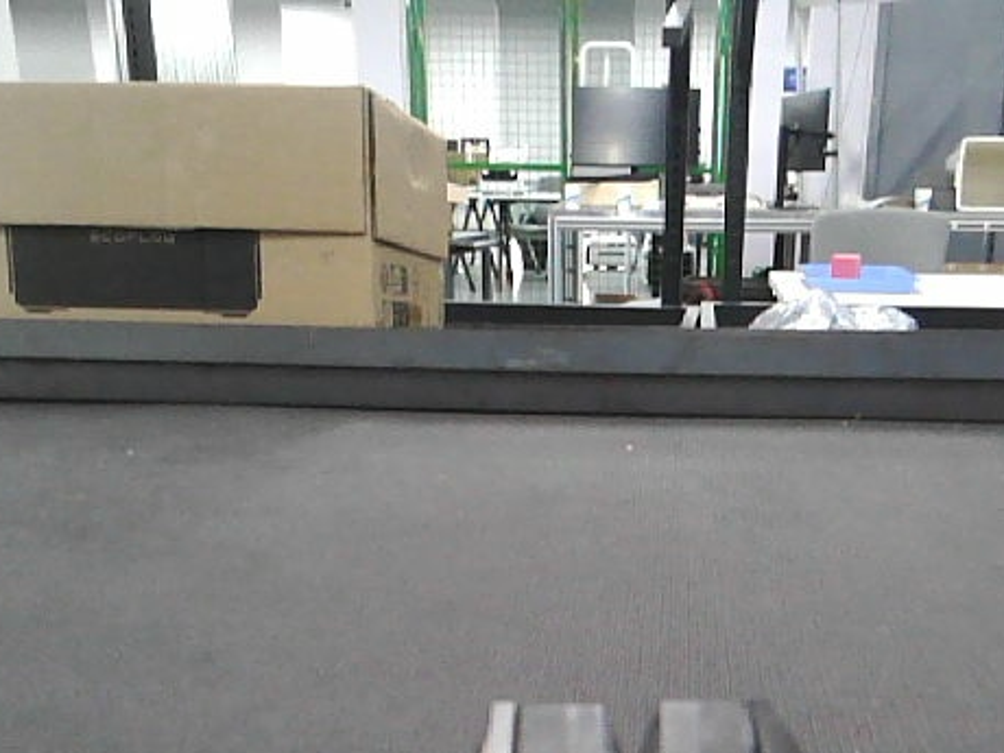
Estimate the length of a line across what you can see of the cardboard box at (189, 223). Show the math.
Actual size: about 21.1 cm
Edge pixels: (187, 320), (192, 86)
Size in pixels = sqrt((192 - 187)^2 + (320 - 86)^2) = 234 px
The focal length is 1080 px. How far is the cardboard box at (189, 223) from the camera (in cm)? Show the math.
Depth = focal length * actual size / size in pixels = 1080 * 21.1 / 234 = 97.4 cm
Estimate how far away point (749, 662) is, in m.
0.514
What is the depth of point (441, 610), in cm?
57.4
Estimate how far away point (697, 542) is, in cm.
67.3
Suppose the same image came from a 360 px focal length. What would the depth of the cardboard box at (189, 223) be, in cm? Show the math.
Depth = focal length * actual size / size in pixels = 360 * 21.1 / 234 = 32.5 cm
